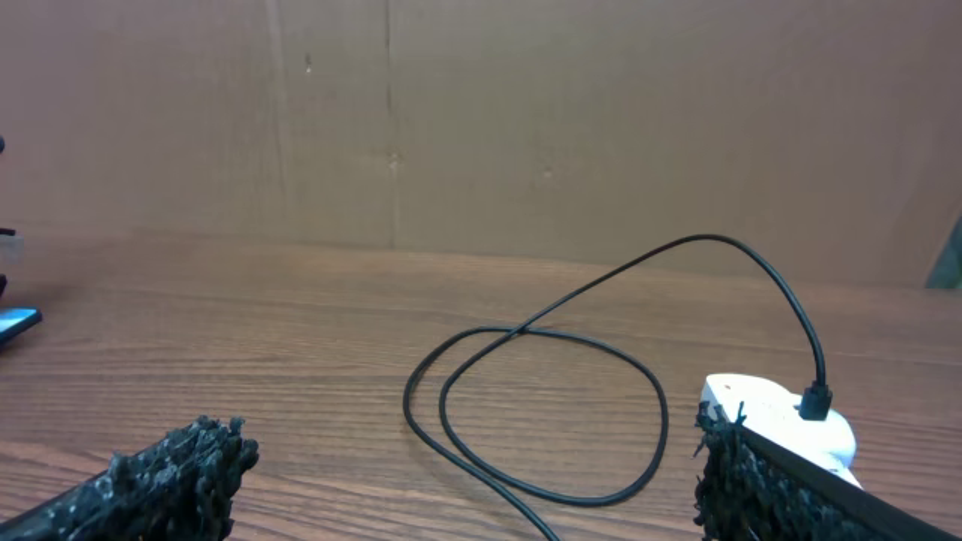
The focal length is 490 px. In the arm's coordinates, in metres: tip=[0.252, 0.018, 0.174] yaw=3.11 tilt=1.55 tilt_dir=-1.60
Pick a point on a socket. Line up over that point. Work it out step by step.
Socket: pixel (774, 414)
Spot straight below the gripper: below the picture
Offset right in the picture ≈ 0.183 m
Offset up in the picture ≈ 0.157 m
Picture right, in the arm's axes = (cos(yaw), sin(yaw)) = (cos(3.11), sin(3.11)) = (-1.000, 0.032)
Picture up, in the arm's axes = (-sin(yaw), cos(yaw)) = (-0.032, -1.000)
Move = offset right * picture right + offset up * picture up = 0.183 * (-1.000, 0.032) + 0.157 * (-0.032, -1.000) = (-0.188, -0.151) m
New position = tip + move = (0.252, 0.018) + (-0.188, -0.151) = (0.064, -0.133) m
Distance to move = sqrt((-0.188)^2 + (-0.151)^2) = 0.241 m
Lined up to begin with (within 0.02 m)? 0.241 >= 0.02, so no
